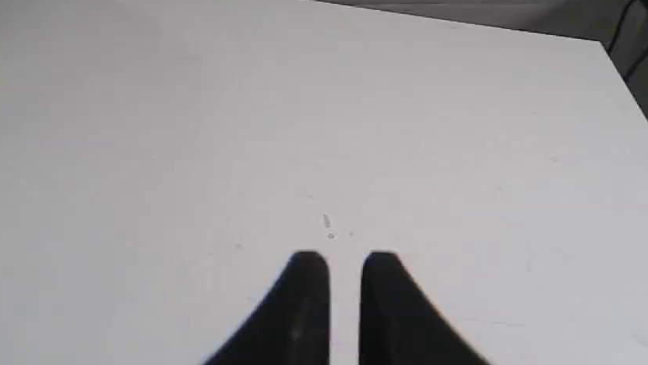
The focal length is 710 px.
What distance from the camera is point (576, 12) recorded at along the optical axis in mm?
1240

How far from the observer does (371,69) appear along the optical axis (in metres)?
0.554

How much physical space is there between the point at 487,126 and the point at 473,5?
76.5cm

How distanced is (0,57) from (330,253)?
28.2 centimetres

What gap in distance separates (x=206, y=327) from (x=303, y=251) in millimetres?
71

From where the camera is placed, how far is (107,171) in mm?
416

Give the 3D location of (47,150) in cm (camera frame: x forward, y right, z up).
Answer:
(42.4, -16.3, 1.9)

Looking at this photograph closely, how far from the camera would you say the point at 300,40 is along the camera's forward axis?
577mm

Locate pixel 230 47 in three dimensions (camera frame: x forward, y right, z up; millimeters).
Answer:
(554, -73, 106)

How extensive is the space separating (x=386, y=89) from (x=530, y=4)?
31.28 inches

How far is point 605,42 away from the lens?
1283 millimetres

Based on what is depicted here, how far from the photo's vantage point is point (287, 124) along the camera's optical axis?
478 millimetres

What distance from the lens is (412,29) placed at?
62.5 centimetres

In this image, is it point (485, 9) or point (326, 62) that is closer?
point (326, 62)

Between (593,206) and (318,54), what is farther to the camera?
(318,54)

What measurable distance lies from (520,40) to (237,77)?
27.4 cm

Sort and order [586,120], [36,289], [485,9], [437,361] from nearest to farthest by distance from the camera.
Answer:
[437,361] → [36,289] → [586,120] → [485,9]

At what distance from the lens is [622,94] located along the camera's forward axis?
57.9 cm

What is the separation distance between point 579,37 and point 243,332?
1311 millimetres

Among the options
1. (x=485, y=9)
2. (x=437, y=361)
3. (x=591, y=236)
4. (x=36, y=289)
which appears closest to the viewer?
(x=437, y=361)

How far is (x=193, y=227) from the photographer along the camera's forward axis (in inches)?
15.32

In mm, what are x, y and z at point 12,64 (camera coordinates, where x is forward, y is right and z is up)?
(492, -214, 81)
